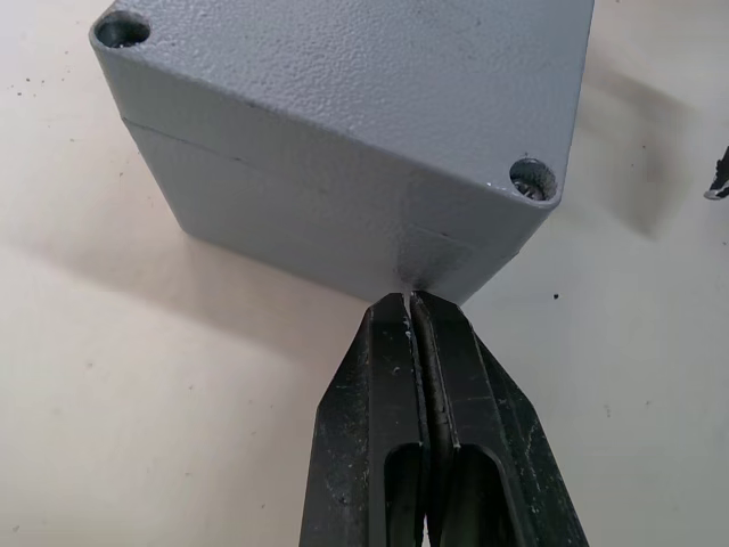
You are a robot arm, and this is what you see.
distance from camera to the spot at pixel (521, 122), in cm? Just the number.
7.0

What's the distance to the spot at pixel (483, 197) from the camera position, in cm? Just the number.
6.5

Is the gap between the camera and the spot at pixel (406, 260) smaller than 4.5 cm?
No

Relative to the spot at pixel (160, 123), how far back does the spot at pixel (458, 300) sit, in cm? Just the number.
2.6

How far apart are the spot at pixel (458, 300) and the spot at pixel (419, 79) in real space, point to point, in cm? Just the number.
4.8

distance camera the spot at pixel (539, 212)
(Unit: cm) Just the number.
6.5

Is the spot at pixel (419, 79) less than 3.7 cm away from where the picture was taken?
No

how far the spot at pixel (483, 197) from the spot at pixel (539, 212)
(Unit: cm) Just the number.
0.8

